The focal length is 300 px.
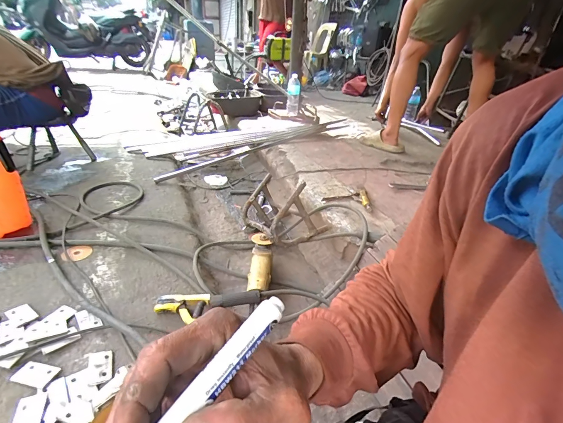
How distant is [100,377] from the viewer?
0.567m

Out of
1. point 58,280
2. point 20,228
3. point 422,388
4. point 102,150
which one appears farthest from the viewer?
point 102,150

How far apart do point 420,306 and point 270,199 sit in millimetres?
956

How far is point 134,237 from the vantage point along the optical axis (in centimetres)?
95.1

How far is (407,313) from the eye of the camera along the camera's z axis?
12.36 inches

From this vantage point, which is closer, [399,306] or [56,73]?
[399,306]

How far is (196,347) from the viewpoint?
6.58 inches

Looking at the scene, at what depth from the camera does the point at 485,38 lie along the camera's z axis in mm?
1581

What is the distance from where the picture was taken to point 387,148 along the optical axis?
177.8cm

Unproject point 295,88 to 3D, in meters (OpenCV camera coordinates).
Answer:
(0.093, -0.835, 2.066)

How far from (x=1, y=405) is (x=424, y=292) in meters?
0.688

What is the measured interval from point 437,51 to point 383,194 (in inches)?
64.23

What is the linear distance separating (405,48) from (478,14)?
34.3 cm

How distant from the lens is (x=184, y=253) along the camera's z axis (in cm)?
93.6

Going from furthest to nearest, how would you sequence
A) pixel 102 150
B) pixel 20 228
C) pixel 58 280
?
1. pixel 102 150
2. pixel 20 228
3. pixel 58 280

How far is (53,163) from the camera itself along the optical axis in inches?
55.96

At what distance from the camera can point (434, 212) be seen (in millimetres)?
262

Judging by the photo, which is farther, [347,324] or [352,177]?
[352,177]

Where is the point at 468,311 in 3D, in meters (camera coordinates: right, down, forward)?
(0.145, 0.077, 0.235)

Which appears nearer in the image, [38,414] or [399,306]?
[399,306]

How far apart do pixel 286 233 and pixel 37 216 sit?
83.9cm

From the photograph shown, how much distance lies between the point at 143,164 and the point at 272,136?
0.749 metres

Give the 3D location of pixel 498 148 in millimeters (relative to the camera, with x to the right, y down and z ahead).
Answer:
(147, -43, 205)
